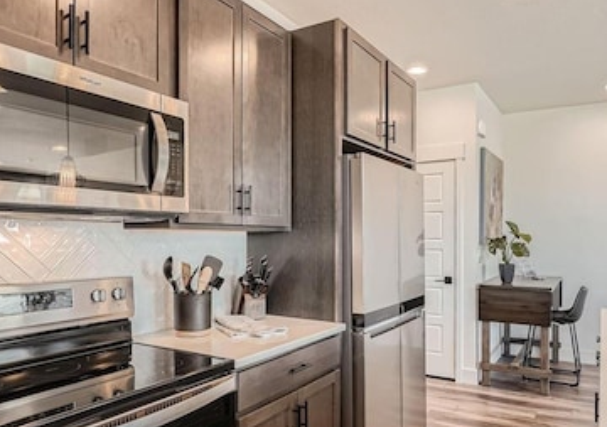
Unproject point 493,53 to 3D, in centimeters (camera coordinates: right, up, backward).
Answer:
(139, 116, -343)

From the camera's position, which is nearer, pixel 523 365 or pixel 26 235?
pixel 26 235

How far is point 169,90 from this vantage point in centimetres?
186

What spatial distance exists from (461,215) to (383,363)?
205cm

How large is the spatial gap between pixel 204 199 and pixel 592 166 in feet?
13.9

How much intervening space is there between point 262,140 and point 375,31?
4.52ft

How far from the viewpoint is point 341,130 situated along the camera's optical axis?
7.80ft

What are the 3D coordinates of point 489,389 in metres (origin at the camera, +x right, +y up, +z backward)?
(1.58, -1.48, -3.83)

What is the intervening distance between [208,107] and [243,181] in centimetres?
34

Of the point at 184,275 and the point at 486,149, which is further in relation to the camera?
the point at 486,149

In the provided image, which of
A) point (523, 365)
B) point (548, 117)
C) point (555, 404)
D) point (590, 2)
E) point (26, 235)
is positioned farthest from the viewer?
point (548, 117)

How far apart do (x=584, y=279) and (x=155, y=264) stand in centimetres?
425

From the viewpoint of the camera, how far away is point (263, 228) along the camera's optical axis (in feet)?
7.70

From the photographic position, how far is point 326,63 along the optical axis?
2389 mm

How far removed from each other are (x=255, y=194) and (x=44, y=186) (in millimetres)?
928

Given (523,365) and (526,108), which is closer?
(523,365)

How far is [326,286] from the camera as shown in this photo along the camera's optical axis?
230cm

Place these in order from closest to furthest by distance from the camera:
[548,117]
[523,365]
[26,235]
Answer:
[26,235]
[523,365]
[548,117]

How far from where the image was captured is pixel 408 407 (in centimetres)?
269

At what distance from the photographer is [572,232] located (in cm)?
465

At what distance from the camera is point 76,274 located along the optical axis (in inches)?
74.5

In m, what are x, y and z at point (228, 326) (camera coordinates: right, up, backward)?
(-0.32, -0.50, -2.14)

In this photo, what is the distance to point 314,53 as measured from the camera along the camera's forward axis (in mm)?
2434
